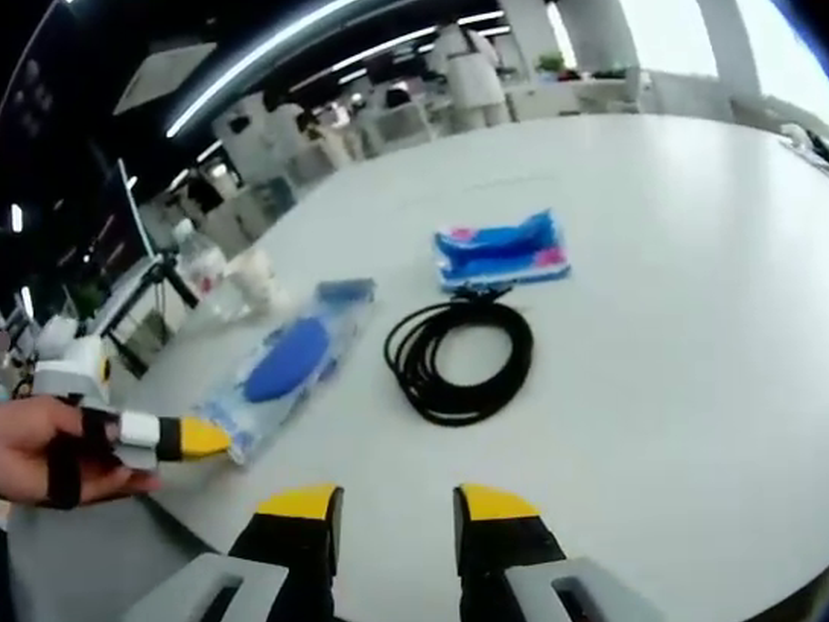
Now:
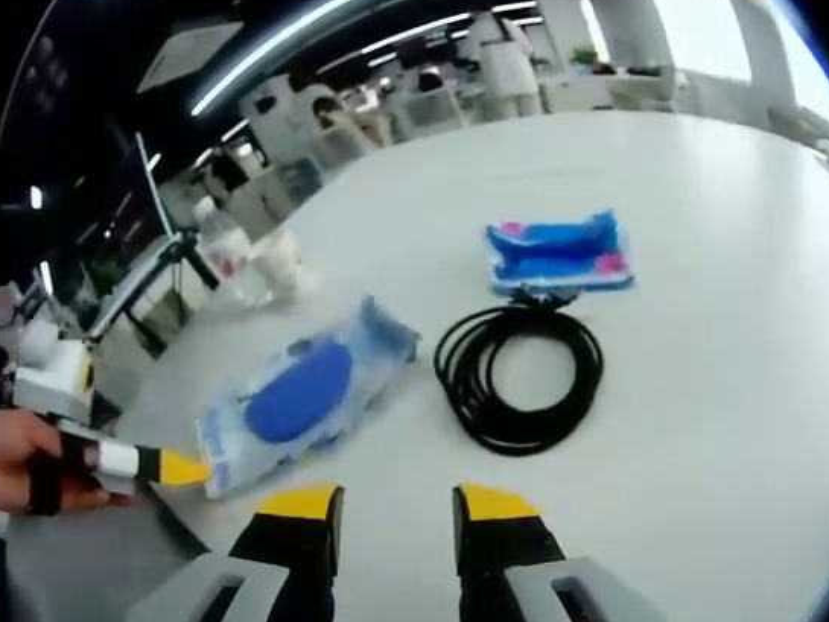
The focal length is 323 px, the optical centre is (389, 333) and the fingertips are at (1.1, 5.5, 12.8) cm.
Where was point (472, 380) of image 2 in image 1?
[418, 366]
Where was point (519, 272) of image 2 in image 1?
[465, 273]
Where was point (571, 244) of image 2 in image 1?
[511, 243]
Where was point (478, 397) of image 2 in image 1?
[423, 378]
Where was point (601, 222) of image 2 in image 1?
[538, 221]
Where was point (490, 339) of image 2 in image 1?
[437, 331]
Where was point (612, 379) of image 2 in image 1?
[545, 358]
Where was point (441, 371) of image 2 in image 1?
[392, 362]
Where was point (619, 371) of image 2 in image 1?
[553, 351]
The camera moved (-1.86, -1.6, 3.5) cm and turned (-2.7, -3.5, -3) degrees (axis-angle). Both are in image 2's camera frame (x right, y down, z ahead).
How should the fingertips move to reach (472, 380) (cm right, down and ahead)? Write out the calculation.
In image 1: (418, 366)
Lens distortion: small
Corrected for the turn = (418, 366) rotated by (2.7, 3.5, 3) degrees = (436, 353)
Shift in x = 436 − 472 = -36 px
Pixels from centre = 436 − 389 = 47 px
Depth = (focal length × move right − pixels from centre × move ahead) ÷ shift = (323 × (-1.86) − 47 × 3.5) ÷ (-36) = (-600.78 − 164.5) ÷ (-36) = -765.28 ÷ (-36) = 21.3 cm
Right of the camera ≈ 5.6 cm
Down from the camera ≈ 3.2 cm
Offset = (right, down, depth) − fingertips = (5.6, 3.2, 21.3) − (1.1, 5.5, 12.8) = (4.5, -2.3, 8.5) cm
Between the fingers? no
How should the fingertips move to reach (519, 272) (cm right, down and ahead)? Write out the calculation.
In image 1: (465, 273)
Lens distortion: too large to triangulate
Depth by eye ≈ 26.1 cm
Right of the camera ≈ 11.3 cm
Down from the camera ≈ -5.3 cm
Offset = (right, down, depth) − fingertips = (11.3, -5.3, 26.1) − (1.1, 5.5, 12.8) = (10.2, -10.8, 13.3) cm
Between the fingers? no
